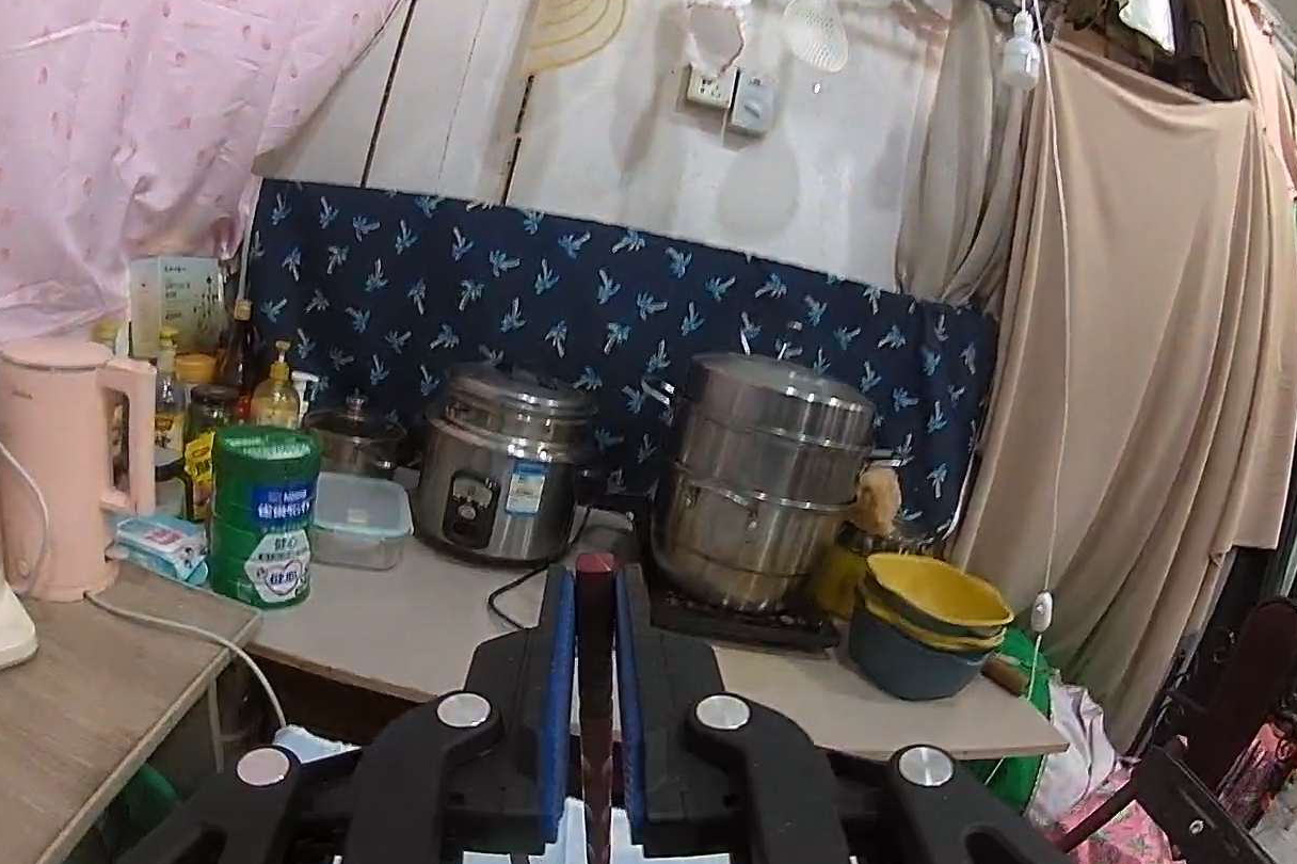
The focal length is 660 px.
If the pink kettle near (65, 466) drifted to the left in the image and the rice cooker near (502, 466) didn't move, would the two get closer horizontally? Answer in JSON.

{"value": "no"}

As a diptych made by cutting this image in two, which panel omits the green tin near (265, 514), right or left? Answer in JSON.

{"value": "right"}

